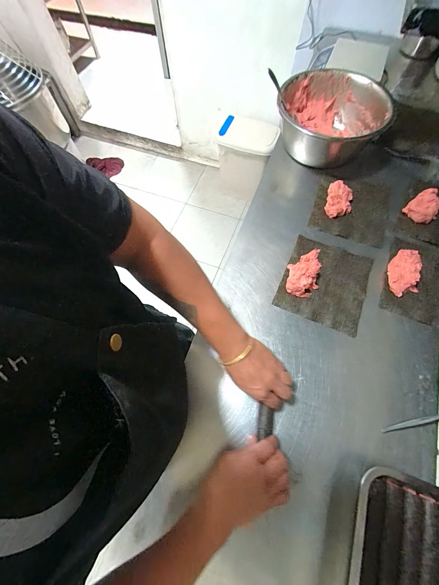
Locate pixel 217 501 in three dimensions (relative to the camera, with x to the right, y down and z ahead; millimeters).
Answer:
(-3, 291, 337)

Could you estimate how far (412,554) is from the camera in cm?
35.4

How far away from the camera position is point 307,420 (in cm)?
45.0

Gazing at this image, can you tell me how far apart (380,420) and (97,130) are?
7.695 ft

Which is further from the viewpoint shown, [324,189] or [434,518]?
[324,189]

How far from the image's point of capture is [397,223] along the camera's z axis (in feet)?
2.004

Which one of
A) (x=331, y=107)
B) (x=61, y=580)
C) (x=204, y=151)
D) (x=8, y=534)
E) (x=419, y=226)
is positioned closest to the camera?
(x=8, y=534)

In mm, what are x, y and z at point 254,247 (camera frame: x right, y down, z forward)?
(86, -110, 594)

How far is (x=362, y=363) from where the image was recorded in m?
0.479

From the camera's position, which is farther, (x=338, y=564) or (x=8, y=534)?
(x=338, y=564)

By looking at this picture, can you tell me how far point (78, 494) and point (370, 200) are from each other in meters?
0.790

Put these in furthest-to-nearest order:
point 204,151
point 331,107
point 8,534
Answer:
point 204,151, point 331,107, point 8,534

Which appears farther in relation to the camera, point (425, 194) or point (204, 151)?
point (204, 151)

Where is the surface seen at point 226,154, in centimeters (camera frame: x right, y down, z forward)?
(3.9, -77.9, 136.6)

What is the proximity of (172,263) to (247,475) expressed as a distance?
0.329 metres

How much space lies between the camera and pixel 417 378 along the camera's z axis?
466 millimetres

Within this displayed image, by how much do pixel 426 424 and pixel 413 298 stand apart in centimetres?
24.8

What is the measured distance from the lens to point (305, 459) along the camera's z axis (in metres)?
0.422

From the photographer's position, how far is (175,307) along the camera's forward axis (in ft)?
1.266

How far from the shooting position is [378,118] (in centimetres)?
65.9

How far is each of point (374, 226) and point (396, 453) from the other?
1.601 feet

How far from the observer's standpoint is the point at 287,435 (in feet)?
1.438

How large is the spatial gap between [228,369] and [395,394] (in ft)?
1.074
